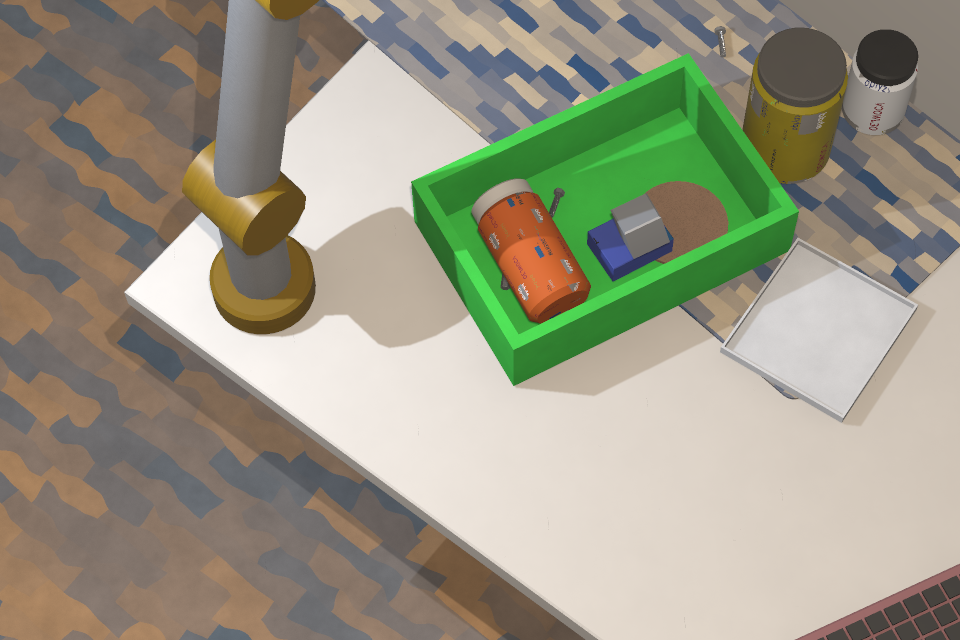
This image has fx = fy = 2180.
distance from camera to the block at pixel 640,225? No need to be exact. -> The block at pixel 640,225 sits about 2.0 meters away.
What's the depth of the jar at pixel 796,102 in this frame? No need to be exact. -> It's roughly 2.0 meters from the lens.
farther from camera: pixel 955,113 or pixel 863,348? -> Probably pixel 955,113.
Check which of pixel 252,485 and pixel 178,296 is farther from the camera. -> Pixel 252,485 is more distant.
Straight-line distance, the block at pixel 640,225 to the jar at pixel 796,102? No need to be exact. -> My estimate is 0.2 meters.
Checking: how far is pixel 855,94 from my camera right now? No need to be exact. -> Around 2.1 meters.
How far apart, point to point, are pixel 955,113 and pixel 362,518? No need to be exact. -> Somewhere around 1.0 meters.
